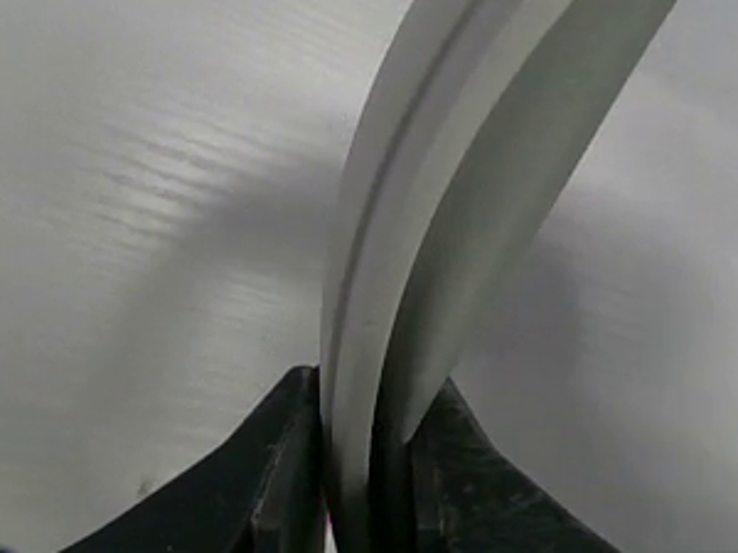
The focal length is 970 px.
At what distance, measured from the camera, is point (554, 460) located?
24.5cm

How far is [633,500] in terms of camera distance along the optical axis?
25.2cm

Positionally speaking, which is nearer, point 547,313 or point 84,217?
point 84,217

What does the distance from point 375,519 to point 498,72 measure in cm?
5.9

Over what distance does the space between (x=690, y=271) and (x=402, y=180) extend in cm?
17.6

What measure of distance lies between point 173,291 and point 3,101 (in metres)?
0.05

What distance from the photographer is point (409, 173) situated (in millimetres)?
118

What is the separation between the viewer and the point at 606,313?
0.26m

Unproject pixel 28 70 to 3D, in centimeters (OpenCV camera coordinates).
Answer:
(-7.4, -4.5, 21.2)

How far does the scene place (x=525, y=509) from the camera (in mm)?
88

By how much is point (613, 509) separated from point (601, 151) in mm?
98

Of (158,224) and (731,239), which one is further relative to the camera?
(731,239)

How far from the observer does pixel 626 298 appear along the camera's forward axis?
0.26m

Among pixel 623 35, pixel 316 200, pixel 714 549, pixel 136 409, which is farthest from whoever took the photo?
pixel 714 549

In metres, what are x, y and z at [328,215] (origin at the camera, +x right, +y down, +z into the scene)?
(-0.010, -0.015, 0.233)

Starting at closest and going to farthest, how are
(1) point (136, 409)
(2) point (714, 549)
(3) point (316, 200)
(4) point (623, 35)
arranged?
1. (4) point (623, 35)
2. (1) point (136, 409)
3. (3) point (316, 200)
4. (2) point (714, 549)

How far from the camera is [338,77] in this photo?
240 mm

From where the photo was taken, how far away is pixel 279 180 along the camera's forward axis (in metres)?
0.23

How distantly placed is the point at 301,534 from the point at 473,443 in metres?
0.02

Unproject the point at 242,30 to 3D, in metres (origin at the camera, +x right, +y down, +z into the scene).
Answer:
(-0.030, -0.059, 0.233)

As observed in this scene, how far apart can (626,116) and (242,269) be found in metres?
0.12

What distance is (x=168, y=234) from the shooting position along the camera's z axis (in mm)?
218

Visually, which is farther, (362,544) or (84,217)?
(84,217)
